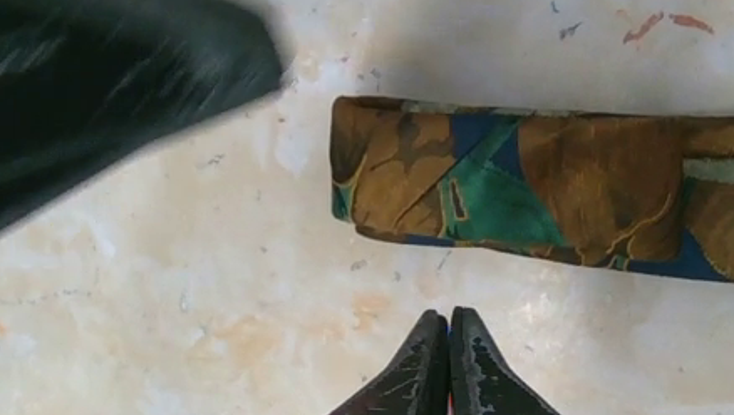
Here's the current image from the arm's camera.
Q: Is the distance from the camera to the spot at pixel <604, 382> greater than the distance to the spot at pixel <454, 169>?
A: yes
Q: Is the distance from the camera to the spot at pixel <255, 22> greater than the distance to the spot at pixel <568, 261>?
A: no
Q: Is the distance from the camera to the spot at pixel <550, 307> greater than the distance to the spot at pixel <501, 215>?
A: yes
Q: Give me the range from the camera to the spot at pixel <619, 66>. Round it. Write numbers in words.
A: eighteen centimetres
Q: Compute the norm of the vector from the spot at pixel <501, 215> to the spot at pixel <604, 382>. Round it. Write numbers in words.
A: six centimetres
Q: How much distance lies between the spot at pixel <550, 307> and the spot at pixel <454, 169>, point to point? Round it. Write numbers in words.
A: six centimetres
